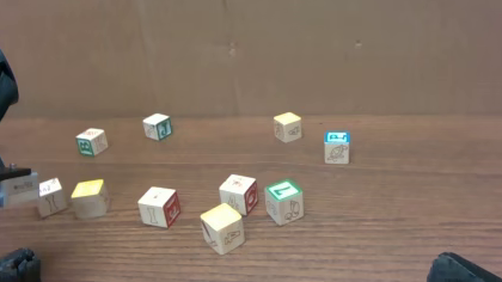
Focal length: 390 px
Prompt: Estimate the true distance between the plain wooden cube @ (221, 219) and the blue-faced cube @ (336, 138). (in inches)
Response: ~7.6 inches

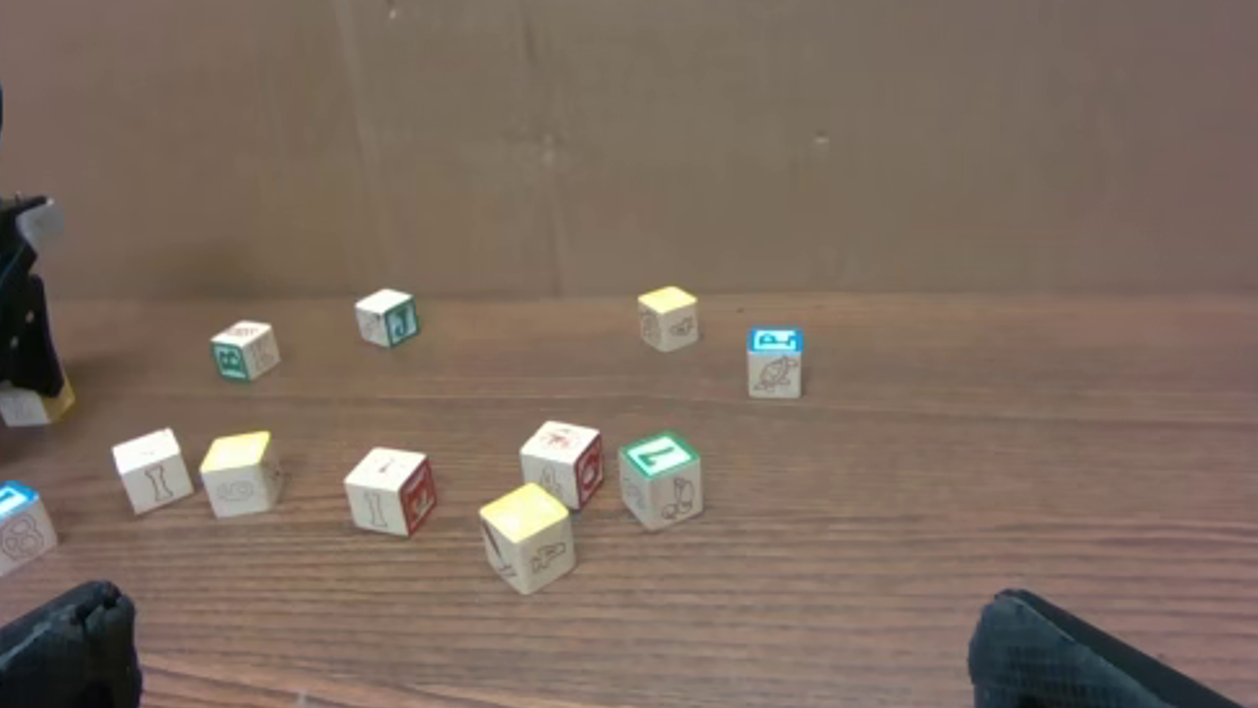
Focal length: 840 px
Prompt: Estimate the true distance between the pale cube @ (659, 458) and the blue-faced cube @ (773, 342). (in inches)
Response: ~5.0 inches

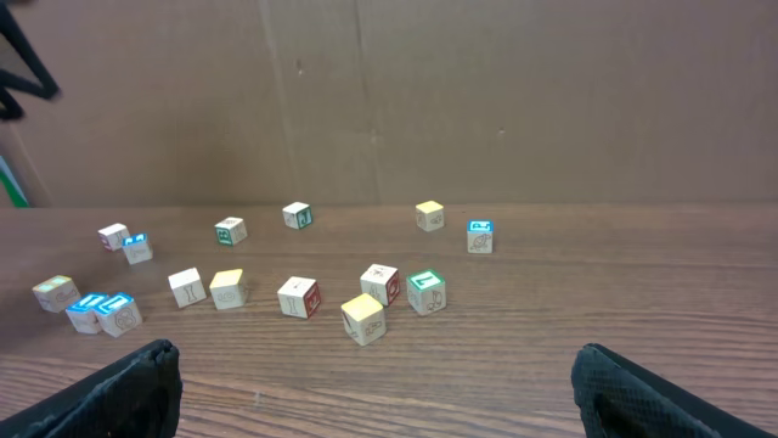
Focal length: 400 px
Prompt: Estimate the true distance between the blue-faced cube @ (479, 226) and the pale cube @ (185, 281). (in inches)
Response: ~13.7 inches

